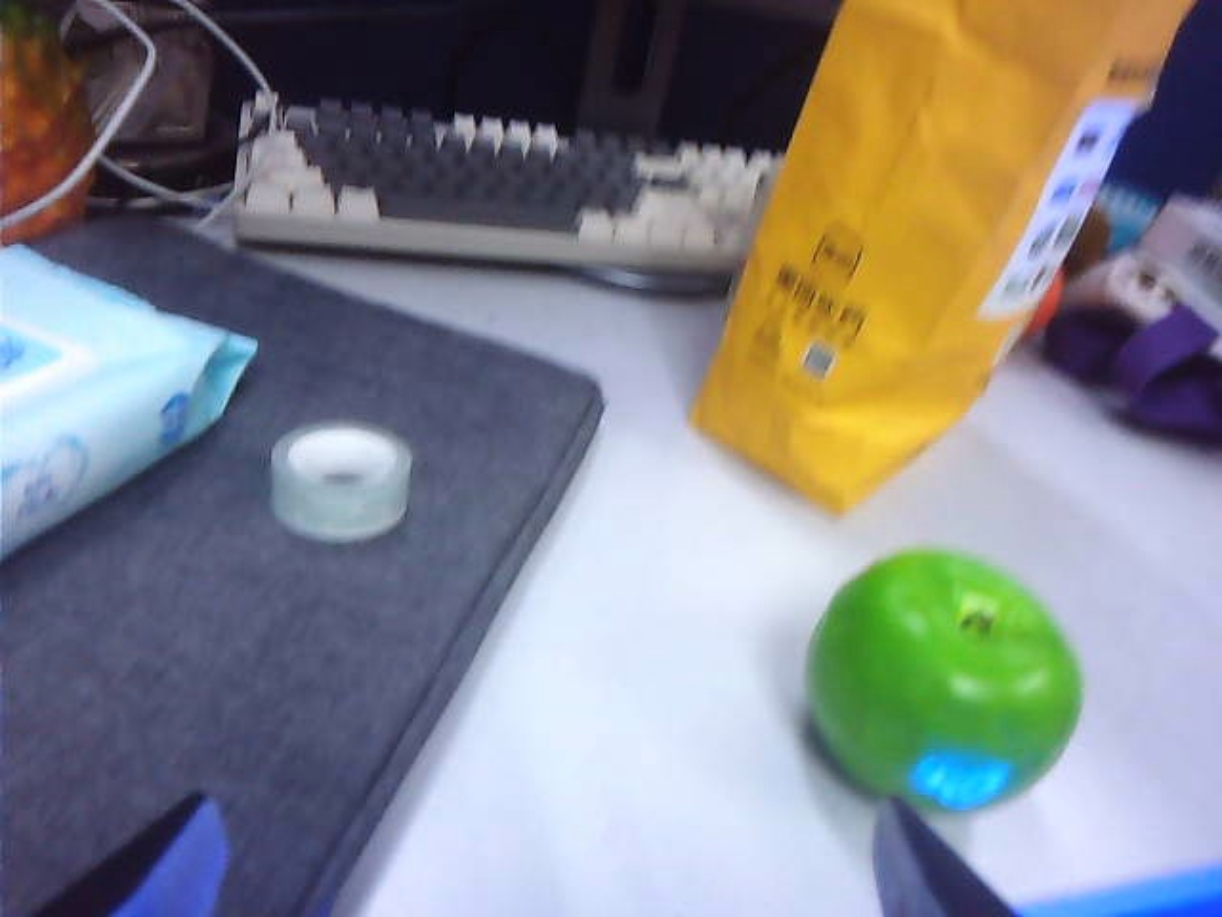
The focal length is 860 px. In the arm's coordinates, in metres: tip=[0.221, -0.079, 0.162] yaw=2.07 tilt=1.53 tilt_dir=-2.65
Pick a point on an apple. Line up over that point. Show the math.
Apple: at (940, 673)
Going straight down, the gripper lands: below the image
Gap right in the image ≈ 0.110 m
Gap up in the image ≈ 0.119 m
Image right, in the arm's axes = (cos(yaw), sin(yaw)) = (cos(2.07), sin(2.07)) = (-0.479, 0.878)
Image up, in the arm's axes = (-sin(yaw), cos(yaw)) = (-0.878, -0.479)
Move = gap right · image right + gap up · image up = 0.110 · (-0.479, 0.878) + 0.119 · (-0.878, -0.479) = (-0.157, 0.040) m
New position = tip + move = (0.221, -0.079) + (-0.157, 0.040) = (0.064, -0.039) m
Distance to move = √((-0.157)² + 0.040²) = 0.162 m
Lined up before the move (within 0.02 m)? 0.162 ≥ 0.02, so no
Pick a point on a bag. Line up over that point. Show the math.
Bag: at (898, 247)
Going straight down, the gripper lands: below the image
Gap right in the image ≈ 0.115 m
Gap up in the image ≈ 0.277 m
Image right, in the arm's axes = (cos(yaw), sin(yaw)) = (cos(2.07), sin(2.07)) = (-0.479, 0.878)
Image up, in the arm's axes = (-sin(yaw), cos(yaw)) = (-0.878, -0.479)
Move = gap right · image right + gap up · image up = 0.115 · (-0.479, 0.878) + 0.277 · (-0.878, -0.479) = (-0.298, -0.032) m
New position = tip + move = (0.221, -0.079) + (-0.298, -0.032) = (-0.077, -0.111) m
Distance to move = √((-0.298)² + (-0.032)²) = 0.300 m
Lined up before the move (within 0.02 m)? 0.300 ≥ 0.02, so no
